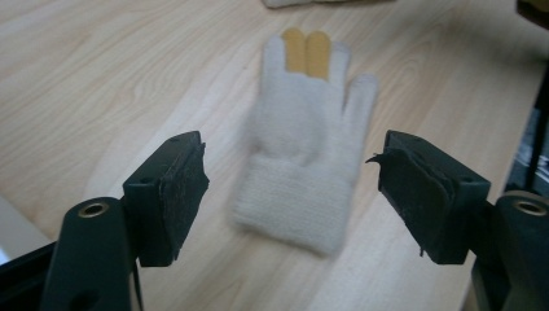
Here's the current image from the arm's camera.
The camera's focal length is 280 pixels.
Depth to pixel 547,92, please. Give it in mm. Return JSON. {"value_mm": 299}
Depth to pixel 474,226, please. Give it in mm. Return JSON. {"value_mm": 72}
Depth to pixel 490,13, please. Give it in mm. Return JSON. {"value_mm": 349}
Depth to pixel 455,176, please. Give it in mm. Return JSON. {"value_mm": 72}
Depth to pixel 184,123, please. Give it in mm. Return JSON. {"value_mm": 212}
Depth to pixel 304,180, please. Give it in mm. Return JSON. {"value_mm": 187}
